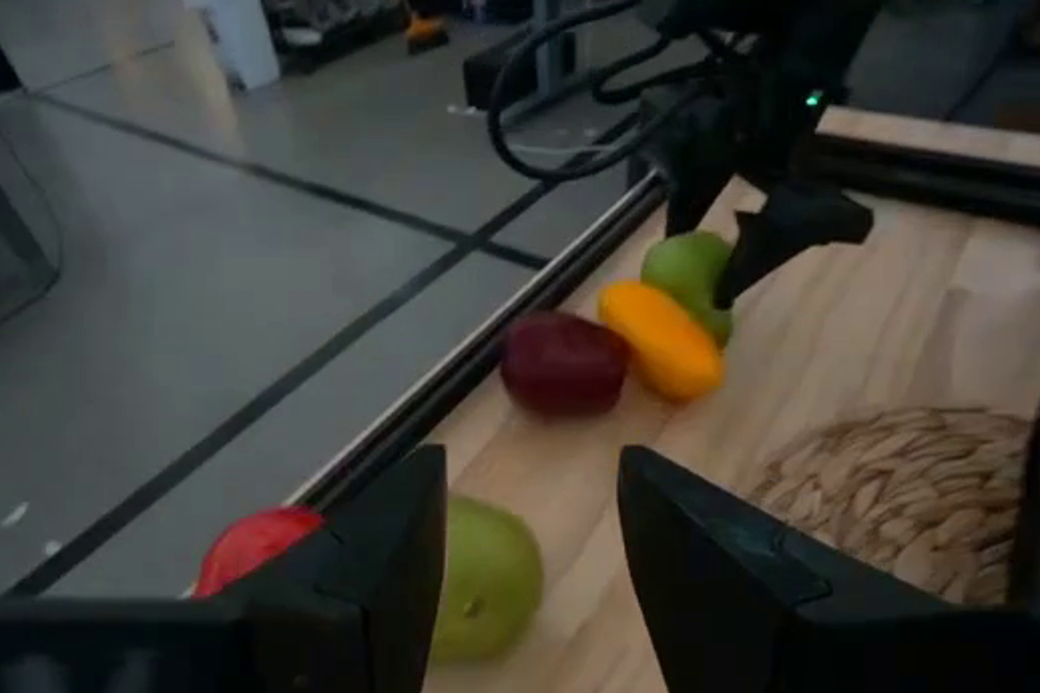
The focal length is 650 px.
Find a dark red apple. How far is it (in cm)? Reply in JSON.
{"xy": [563, 352], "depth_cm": 40.7}
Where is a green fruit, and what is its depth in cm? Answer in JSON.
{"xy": [490, 595], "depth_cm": 29.6}
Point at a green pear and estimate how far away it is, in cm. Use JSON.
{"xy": [687, 258], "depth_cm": 45.6}
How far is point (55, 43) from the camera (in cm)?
415.7
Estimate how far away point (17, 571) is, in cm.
137.9
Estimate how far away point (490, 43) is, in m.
3.715
